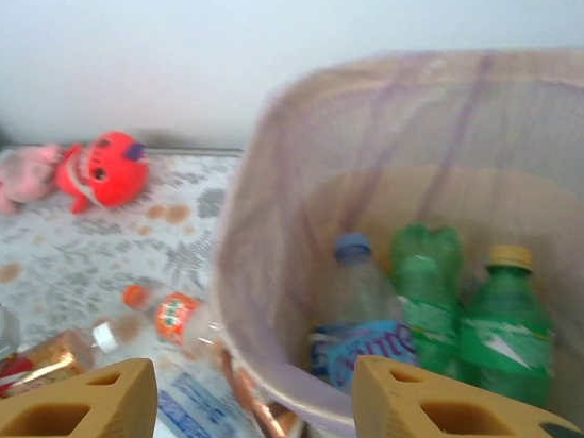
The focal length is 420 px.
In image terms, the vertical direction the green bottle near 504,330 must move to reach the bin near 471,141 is up.
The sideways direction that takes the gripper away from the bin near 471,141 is left.
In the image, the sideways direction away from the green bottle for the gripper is left.
